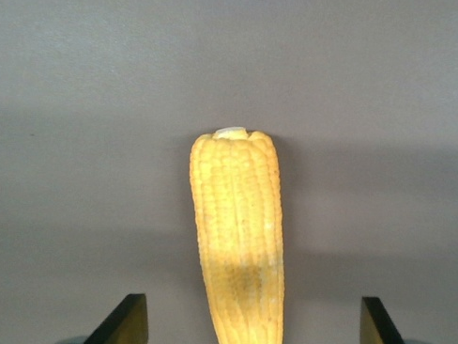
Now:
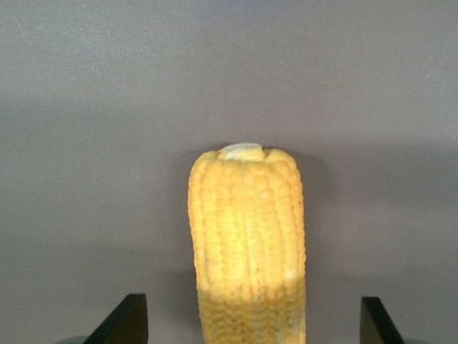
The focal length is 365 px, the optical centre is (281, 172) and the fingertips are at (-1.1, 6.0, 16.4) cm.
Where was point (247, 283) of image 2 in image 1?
[235, 231]
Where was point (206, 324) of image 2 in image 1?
[205, 268]
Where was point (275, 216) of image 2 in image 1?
[255, 180]
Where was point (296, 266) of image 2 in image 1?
[273, 220]
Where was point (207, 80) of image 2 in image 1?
[204, 78]
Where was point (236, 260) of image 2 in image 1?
[227, 214]
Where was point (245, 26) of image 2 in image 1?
[242, 25]
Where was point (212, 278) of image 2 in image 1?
[209, 229]
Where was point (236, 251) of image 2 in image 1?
[227, 207]
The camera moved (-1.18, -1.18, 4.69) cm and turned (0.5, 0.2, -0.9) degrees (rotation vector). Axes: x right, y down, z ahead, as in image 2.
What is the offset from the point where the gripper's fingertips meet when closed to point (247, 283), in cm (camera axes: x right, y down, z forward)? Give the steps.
Same point in image 1: (235, 231)
Lens distortion: small
Corrected for the turn = (235, 231) rotated by (-0.5, -0.2, 0.9) degrees = (233, 234)
Shift in y = 234 - 283 = -49 px
Pixels from centre = 234 - 172 = 62 px
Depth = (focal length × move down - pixels from centre × move ahead) / shift = (365 × (-1.18) - 62 × 4.69) / (-49) = (-430.7 - 290.78) / (-49) = -721.48 / (-49) = 14.7 cm
Right of the camera = (x - centre x) × depth / focal length = (247 - 281) × 14.7 / 365 = -1.4 cm
Down from the camera = (y - centre y) × depth / focal length = (283 - 172) × 14.7 / 365 = 4.5 cm
Offset = (right, down, depth) - fingertips = (-1.4, 4.5, 14.7) - (-1.1, 6.0, 16.4) = (-0.3, -1.5, -1.7) cm
Between the fingers? maybe
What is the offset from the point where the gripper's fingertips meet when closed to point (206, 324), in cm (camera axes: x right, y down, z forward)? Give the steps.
Same point in image 1: (205, 268)
Lens distortion: small
Corrected for the turn = (205, 268) rotated by (-0.5, -0.2, 0.9) degrees = (202, 270)
Shift in y = 270 - 324 = -54 px
Pixels from centre = 270 - 172 = 98 px
Depth = (focal length × move down - pixels from centre × move ahead) / shift = (365 × (-1.18) - 98 × 4.69) / (-54) = (-430.7 - 459.62) / (-54) = -890.32 / (-54) = 16.5 cm
Right of the camera = (x - centre x) × depth / focal length = (206 - 281) × 16.5 / 365 = -3.4 cm
Down from the camera = (y - centre y) × depth / focal length = (324 - 172) × 16.5 / 365 = 6.9 cm
Offset = (right, down, depth) - fingertips = (-3.4, 6.9, 16.5) - (-1.1, 6.0, 16.4) = (-2.3, 0.9, 0.1) cm
Between the fingers? maybe
